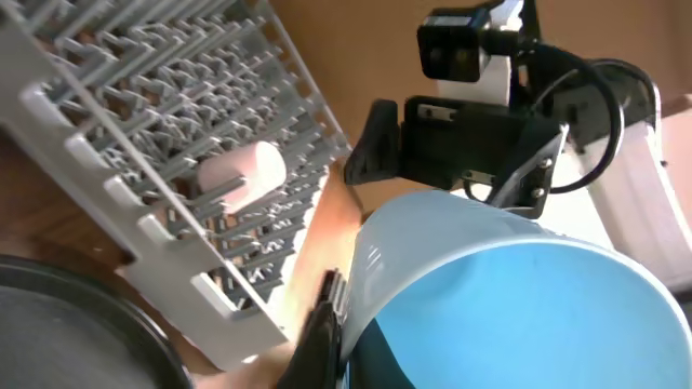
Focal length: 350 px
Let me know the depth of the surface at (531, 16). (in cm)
roughly 28.2cm
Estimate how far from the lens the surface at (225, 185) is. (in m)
roughly 0.408m
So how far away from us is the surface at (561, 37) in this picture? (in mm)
roughly 695mm
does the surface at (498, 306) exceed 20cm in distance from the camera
no
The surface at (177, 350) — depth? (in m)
roughly 0.355m
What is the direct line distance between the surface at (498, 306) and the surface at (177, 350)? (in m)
roughly 0.339m
